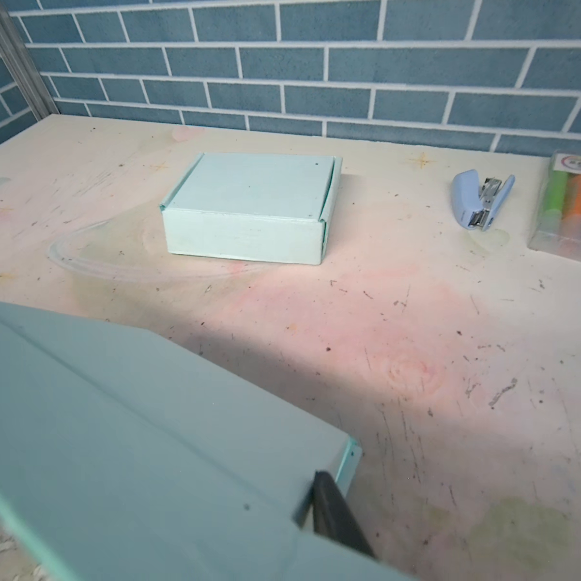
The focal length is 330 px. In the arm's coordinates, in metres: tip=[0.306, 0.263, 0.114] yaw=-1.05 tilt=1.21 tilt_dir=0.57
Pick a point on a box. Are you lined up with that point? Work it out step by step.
Box: pixel (250, 206)
Spot straight below the gripper: (290, 550)
Gap right in the picture ~ -0.018 m
Gap up in the picture ~ 0.230 m
Picture right, in the arm's axes = (cos(yaw), sin(yaw)) = (cos(-1.05), sin(-1.05)) = (0.498, -0.867)
Picture up, in the arm's axes = (-sin(yaw), cos(yaw)) = (0.867, 0.498)
Move = gap right * picture right + gap up * picture up = -0.018 * (0.498, -0.867) + 0.230 * (0.867, 0.498) = (0.190, 0.130) m
New position = tip + move = (0.306, 0.263) + (0.190, 0.130) = (0.496, 0.393) m
Length of the move = sqrt(0.190**2 + 0.130**2) = 0.230 m
Lined up (within 0.02 m)? 0.230 >= 0.02, so no
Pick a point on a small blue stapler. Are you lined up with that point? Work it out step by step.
Small blue stapler: pixel (476, 200)
Spot straight below the gripper: (290, 550)
Gap right in the picture ~ 0.184 m
Gap up in the picture ~ 0.237 m
Picture right, in the arm's axes = (cos(yaw), sin(yaw)) = (cos(-1.05), sin(-1.05)) = (0.498, -0.867)
Picture up, in the arm's axes = (-sin(yaw), cos(yaw)) = (0.867, 0.498)
Move = gap right * picture right + gap up * picture up = 0.184 * (0.498, -0.867) + 0.237 * (0.867, 0.498) = (0.297, -0.042) m
New position = tip + move = (0.306, 0.263) + (0.297, -0.042) = (0.603, 0.221) m
Length of the move = sqrt(0.297**2 + (-0.042)**2) = 0.300 m
Lined up (within 0.02 m)? 0.300 >= 0.02, so no
